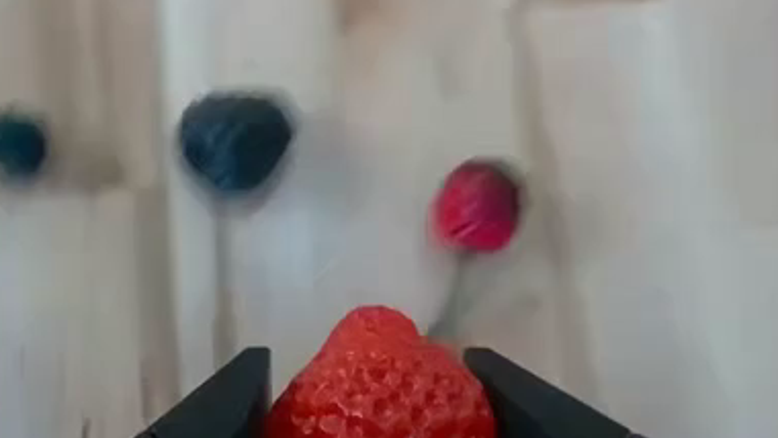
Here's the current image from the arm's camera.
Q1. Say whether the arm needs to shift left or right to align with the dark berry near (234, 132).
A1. left

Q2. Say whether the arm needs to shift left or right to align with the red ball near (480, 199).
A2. right

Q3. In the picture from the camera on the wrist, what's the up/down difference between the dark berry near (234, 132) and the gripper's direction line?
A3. up: 3.4 cm

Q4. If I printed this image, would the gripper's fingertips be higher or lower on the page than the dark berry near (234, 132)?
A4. lower

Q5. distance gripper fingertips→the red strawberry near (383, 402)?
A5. 2.6 cm

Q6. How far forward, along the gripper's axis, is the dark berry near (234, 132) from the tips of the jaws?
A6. 4.6 cm

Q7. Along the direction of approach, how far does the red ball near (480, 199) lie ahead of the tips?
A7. 4.3 cm

